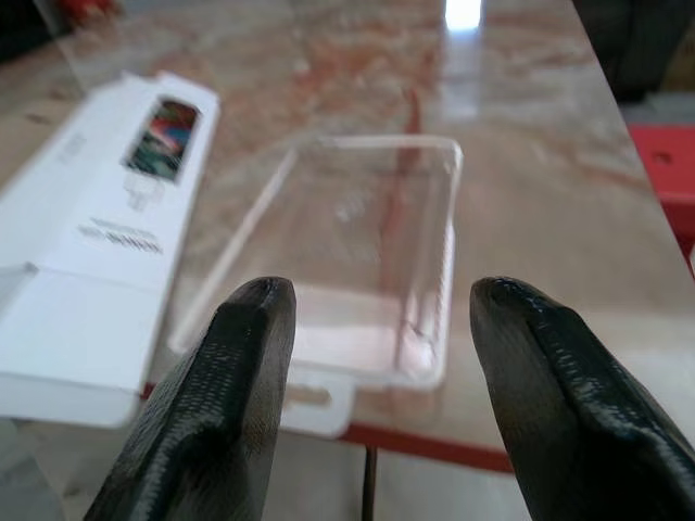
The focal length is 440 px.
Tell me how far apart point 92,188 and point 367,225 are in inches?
6.47

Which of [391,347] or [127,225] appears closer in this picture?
[391,347]

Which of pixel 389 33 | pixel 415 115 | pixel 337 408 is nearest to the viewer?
pixel 337 408

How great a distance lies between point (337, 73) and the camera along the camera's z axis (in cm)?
43.8

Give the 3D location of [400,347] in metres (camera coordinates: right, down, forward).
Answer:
(0.020, 0.036, 0.176)

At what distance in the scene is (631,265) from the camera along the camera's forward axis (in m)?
0.198

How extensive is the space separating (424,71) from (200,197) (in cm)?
24.6

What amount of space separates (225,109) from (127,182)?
0.164 m

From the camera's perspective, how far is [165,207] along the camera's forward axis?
26.7 cm

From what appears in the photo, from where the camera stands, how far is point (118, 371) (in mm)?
177

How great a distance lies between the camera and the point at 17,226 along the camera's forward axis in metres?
0.232

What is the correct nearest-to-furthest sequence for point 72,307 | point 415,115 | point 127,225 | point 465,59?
point 72,307
point 127,225
point 415,115
point 465,59

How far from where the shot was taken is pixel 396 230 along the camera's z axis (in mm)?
235

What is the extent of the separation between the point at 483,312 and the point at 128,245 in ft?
0.657

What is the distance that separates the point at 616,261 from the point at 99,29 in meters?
0.971

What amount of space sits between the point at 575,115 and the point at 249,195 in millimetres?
233

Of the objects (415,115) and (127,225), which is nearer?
(127,225)

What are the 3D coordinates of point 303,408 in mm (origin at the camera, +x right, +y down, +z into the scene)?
(-17, 55, 158)

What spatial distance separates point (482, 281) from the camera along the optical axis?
0.331 feet

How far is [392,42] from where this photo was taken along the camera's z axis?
491 mm

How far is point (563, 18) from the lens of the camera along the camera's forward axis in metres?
0.473

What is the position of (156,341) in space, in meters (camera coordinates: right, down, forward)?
(-0.087, 0.038, 0.198)

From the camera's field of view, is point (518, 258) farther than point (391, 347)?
Yes
